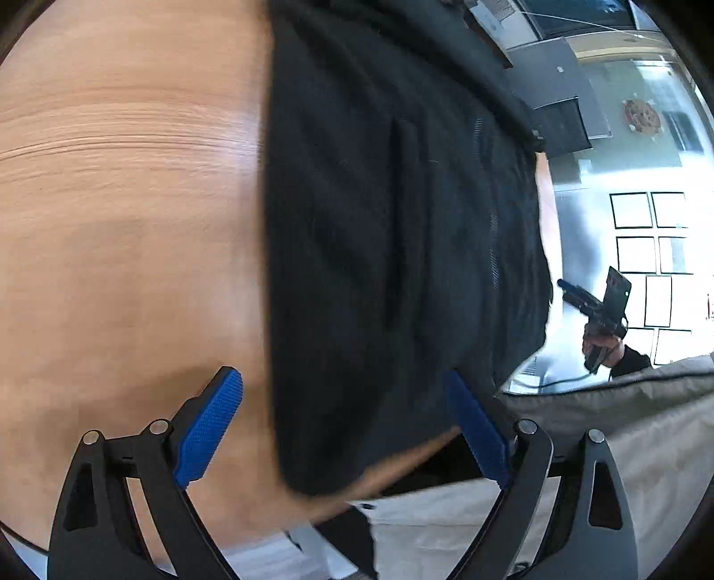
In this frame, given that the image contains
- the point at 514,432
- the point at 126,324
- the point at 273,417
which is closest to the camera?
the point at 514,432

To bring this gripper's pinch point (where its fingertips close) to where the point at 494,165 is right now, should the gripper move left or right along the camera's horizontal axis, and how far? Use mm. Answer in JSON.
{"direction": "right", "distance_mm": 215}

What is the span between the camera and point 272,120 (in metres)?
0.149

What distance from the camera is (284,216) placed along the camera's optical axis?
159 millimetres

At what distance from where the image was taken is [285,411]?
16.3cm

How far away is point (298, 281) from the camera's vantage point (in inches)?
6.59

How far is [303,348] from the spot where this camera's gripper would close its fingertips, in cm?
5.0

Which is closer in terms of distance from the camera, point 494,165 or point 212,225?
point 212,225

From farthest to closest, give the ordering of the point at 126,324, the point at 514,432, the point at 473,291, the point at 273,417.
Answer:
the point at 473,291 > the point at 273,417 > the point at 126,324 > the point at 514,432

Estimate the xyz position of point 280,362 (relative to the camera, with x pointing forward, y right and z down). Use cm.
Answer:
(16.2, -4.4, 4.0)

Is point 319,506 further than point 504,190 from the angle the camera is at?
No

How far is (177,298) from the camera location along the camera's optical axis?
0.126m

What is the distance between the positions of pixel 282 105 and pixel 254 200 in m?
0.075

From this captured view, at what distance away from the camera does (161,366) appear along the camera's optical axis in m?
0.119

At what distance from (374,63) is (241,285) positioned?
0.794ft

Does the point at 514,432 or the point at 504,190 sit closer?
the point at 514,432

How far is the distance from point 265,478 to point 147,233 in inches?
6.73

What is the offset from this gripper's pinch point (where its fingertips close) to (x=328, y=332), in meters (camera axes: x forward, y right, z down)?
(0.050, -0.015, -0.012)

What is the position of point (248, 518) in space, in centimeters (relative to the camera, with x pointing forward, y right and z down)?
(14.2, -7.6, 16.2)

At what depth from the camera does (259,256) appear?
6.04 inches

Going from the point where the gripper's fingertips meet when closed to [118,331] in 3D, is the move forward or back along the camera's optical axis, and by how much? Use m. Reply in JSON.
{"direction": "back", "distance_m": 0.026}

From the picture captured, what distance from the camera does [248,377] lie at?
0.150m

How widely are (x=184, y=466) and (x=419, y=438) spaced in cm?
23.6

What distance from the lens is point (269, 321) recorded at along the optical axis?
0.158 meters

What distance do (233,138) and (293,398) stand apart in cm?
17.0

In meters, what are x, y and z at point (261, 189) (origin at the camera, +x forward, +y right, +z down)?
(0.152, -0.055, -0.066)

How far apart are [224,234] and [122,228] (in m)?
0.061
